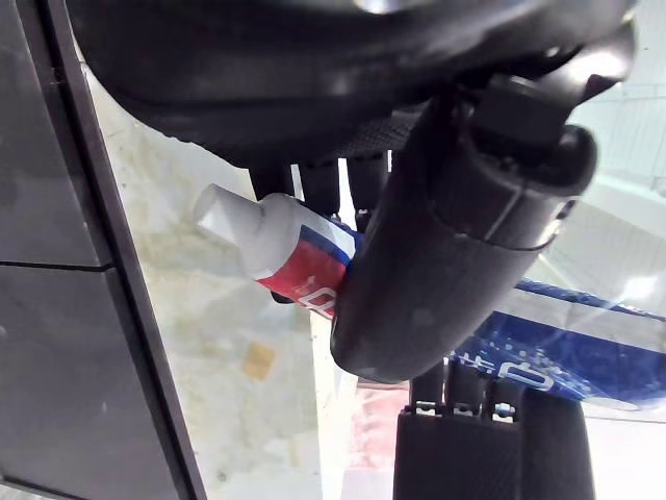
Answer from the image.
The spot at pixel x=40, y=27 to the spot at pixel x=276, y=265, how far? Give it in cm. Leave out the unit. 27.8
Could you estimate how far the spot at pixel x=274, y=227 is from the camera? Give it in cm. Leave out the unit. 8.6
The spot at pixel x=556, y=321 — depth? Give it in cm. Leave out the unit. 9.2
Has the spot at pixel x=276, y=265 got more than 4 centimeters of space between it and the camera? Yes.
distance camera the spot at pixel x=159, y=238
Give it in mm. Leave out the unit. 246
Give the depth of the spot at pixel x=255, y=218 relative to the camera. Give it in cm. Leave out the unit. 8.6
